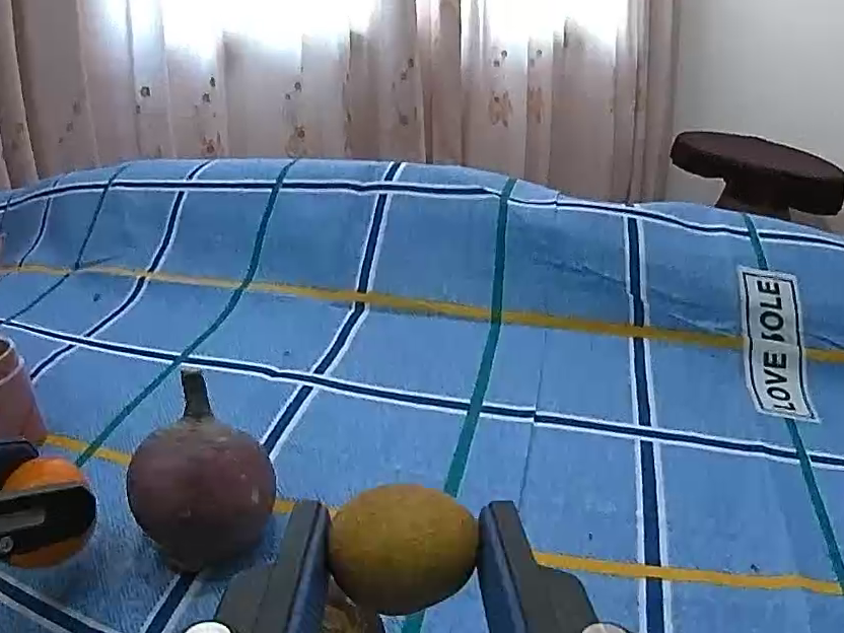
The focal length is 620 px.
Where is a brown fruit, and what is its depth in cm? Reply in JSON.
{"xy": [197, 482], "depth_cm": 18.2}
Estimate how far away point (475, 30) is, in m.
1.443
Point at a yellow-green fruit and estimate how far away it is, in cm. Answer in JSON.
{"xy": [400, 546], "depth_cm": 10.6}
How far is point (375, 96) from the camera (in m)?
1.347
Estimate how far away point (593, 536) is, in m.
0.205
